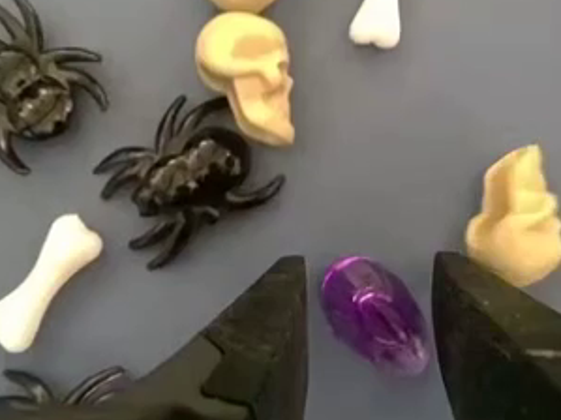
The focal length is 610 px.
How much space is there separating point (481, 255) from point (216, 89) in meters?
0.06

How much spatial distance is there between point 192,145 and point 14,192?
0.03m

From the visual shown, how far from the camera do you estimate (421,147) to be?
11.4 centimetres

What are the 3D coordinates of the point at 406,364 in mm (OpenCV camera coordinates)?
(23, 28, 109)

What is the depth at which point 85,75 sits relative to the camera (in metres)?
0.11

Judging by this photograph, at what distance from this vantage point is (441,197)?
0.373ft

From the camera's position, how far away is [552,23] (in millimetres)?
117

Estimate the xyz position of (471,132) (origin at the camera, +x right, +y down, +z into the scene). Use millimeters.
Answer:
(37, -15, 115)

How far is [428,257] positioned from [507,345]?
0.04 meters

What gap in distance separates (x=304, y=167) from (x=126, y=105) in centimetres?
3.5

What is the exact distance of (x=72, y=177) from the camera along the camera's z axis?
113 mm

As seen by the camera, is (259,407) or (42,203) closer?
(259,407)

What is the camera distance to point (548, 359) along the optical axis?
66 mm

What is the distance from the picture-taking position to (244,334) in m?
0.07

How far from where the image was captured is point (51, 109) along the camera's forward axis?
11.1 centimetres

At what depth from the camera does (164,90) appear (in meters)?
0.11

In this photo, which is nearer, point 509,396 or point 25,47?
point 509,396

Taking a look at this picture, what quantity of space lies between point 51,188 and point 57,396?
37 millimetres

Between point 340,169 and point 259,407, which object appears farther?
point 340,169

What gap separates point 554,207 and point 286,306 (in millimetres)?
52

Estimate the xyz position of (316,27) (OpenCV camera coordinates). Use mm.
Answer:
(7, -35, 116)
